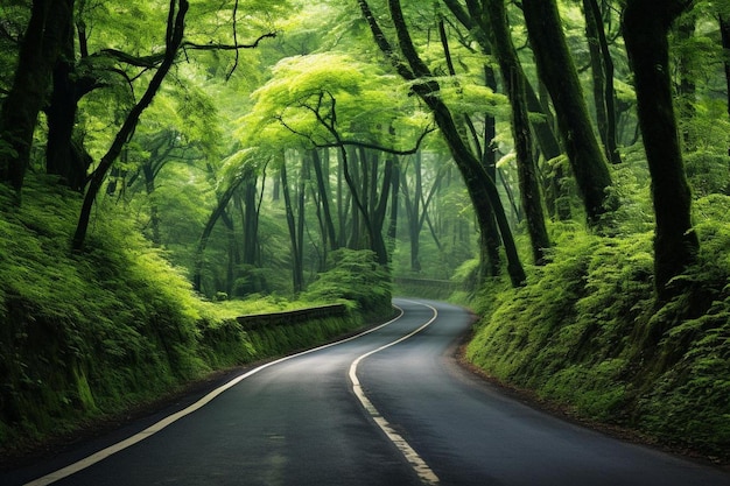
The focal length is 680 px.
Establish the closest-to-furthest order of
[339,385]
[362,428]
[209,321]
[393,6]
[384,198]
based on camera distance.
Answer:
[362,428] → [339,385] → [209,321] → [393,6] → [384,198]

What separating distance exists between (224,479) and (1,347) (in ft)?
12.6

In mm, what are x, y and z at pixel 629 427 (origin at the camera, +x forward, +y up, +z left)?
(9484, -2552, -3659)

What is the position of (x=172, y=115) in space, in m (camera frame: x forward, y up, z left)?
(24.20, 4.49, 6.82)

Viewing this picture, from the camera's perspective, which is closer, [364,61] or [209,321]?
[209,321]

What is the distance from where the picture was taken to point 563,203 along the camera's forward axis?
73.6 ft

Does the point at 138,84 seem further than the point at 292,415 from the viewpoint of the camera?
Yes

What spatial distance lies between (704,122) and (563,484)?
1353 centimetres

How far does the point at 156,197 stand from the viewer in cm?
4047

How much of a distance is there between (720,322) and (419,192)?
2421 inches

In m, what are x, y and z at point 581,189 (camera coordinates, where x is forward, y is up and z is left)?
(15.97, 1.25, -5.04)

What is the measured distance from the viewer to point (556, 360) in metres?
13.9

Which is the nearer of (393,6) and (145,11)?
(145,11)

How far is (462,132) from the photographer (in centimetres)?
2864

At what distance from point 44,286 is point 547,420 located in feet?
25.9

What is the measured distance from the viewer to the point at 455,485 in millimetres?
5770

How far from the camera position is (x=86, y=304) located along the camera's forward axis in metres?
11.5

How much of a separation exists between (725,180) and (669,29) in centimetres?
566

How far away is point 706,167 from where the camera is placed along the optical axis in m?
15.2

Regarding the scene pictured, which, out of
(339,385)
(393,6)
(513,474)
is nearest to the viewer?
(513,474)

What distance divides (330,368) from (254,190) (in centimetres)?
3267

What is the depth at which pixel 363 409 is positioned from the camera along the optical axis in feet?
35.0

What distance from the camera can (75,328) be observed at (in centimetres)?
1038
